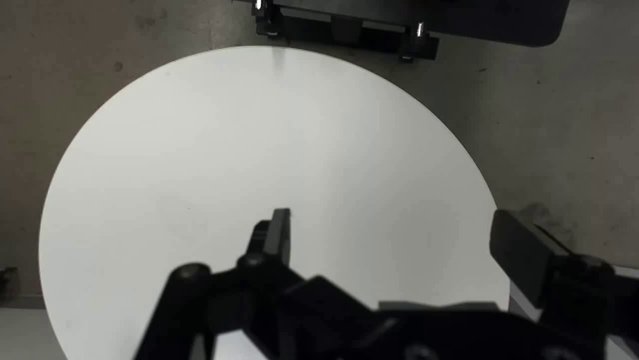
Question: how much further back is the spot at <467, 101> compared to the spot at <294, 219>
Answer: That's about 2.1 ft.

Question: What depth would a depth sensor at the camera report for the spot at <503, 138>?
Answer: Approximately 4.3 ft.

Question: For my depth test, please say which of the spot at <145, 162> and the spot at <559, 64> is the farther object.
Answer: The spot at <559, 64>.

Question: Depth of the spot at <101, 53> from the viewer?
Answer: 4.4 ft, roughly.

